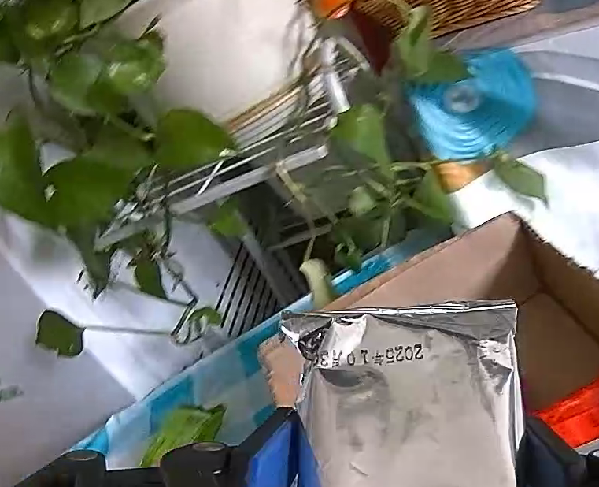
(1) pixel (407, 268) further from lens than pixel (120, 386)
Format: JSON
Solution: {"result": false}
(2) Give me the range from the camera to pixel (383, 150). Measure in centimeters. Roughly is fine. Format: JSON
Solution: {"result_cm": 41}
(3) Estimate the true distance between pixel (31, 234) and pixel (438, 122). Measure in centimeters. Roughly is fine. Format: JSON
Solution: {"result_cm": 38}
